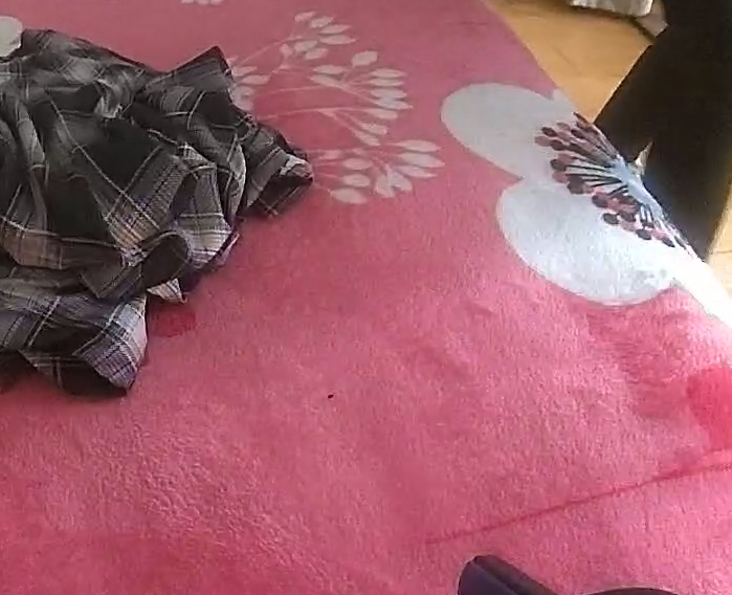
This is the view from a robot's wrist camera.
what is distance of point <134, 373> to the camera Around 39.4cm
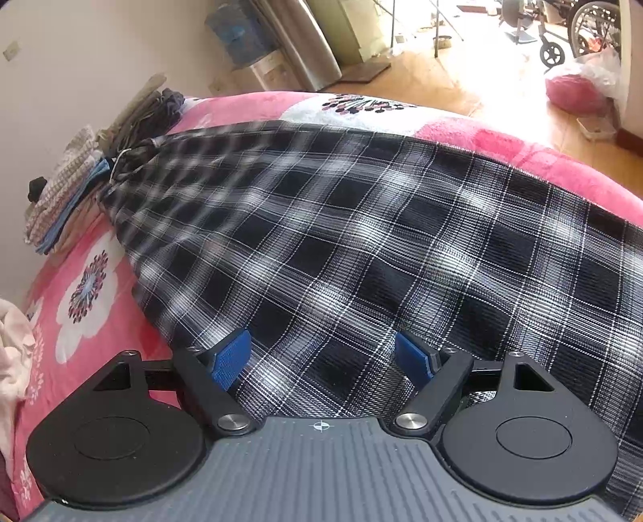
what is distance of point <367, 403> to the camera Around 14.7cm
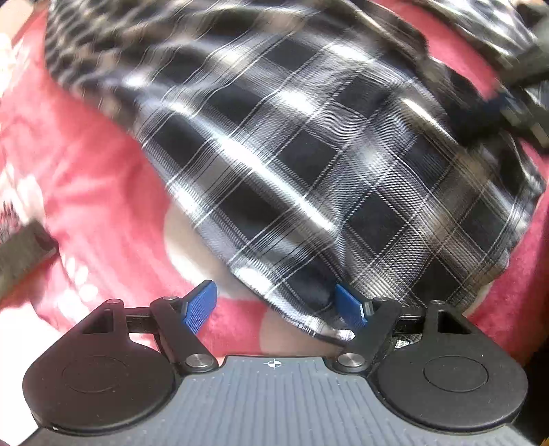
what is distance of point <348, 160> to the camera Around 14.3cm
